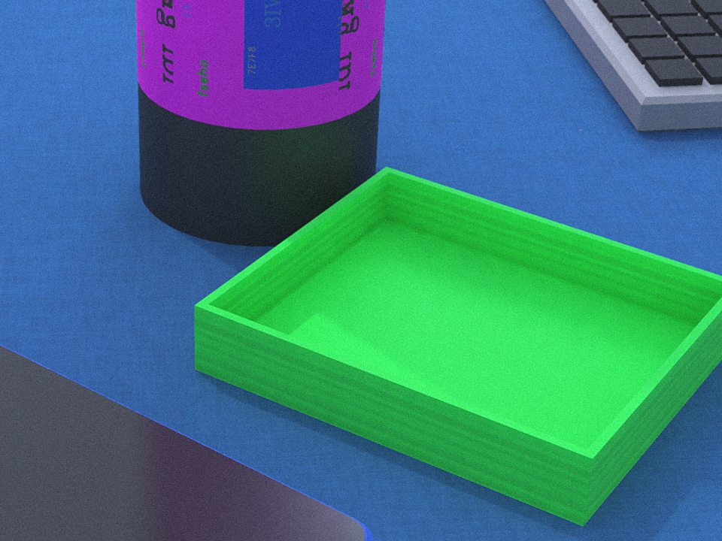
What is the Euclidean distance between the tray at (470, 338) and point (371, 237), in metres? Approximately 0.062 m
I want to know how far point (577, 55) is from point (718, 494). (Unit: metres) Approximately 0.270 m
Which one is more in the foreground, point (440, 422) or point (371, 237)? Point (440, 422)
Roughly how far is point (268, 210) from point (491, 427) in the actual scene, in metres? Approximately 0.131 m
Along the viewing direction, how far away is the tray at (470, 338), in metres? Approximately 0.505 m
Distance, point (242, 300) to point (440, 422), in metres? Approximately 0.076 m
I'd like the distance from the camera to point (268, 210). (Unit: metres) Approximately 0.543 m
